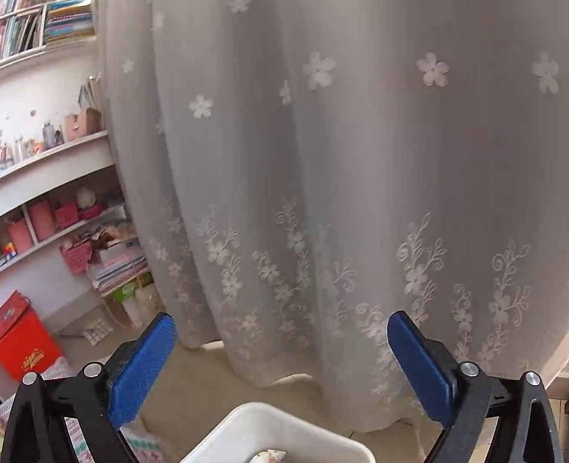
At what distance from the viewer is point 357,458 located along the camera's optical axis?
231 mm

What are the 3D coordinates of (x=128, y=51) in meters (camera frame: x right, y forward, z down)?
(-0.375, 0.434, -0.439)

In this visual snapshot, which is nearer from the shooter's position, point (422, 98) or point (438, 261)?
point (422, 98)

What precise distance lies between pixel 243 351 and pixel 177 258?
29.2 cm

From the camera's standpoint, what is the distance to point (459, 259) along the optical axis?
0.269 meters

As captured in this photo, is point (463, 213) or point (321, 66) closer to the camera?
point (321, 66)

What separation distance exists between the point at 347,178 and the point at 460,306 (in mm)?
234

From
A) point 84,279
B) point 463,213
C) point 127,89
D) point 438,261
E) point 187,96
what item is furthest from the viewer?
point 84,279

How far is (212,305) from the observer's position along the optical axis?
1.668ft

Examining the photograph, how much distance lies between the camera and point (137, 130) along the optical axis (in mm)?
524

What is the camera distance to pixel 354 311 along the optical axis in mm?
302

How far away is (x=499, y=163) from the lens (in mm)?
189

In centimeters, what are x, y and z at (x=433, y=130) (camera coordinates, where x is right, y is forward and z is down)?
(15.7, 23.0, -10.8)

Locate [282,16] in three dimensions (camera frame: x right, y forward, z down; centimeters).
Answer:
(-0.2, 22.6, -24.7)

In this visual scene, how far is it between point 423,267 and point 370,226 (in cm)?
10.0

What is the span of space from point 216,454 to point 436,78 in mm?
560

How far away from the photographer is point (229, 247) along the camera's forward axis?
1.484 ft

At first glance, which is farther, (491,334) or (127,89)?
(127,89)

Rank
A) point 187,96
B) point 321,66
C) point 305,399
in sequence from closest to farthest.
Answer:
point 321,66 < point 187,96 < point 305,399

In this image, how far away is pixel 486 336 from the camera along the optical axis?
0.751ft

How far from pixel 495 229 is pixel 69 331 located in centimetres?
147.9

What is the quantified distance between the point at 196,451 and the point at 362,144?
1.417 ft

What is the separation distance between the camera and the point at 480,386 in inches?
2.01
